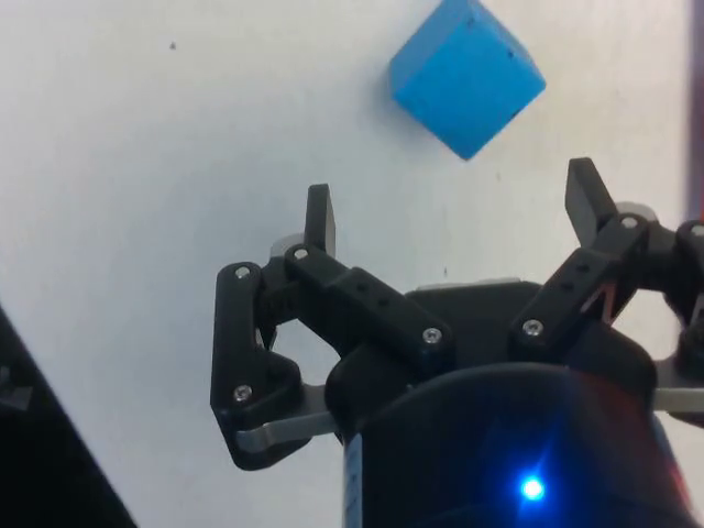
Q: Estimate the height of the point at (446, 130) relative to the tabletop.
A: Roughly 2.0 inches.
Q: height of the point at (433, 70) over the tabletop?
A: Roughly 2.0 inches.
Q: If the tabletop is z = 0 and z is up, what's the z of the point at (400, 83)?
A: Roughly 1.7 inches.
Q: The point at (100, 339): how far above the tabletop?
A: Roughly 0.0 inches.
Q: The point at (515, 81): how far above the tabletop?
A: Roughly 2.0 inches.
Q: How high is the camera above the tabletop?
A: Roughly 13.7 inches.
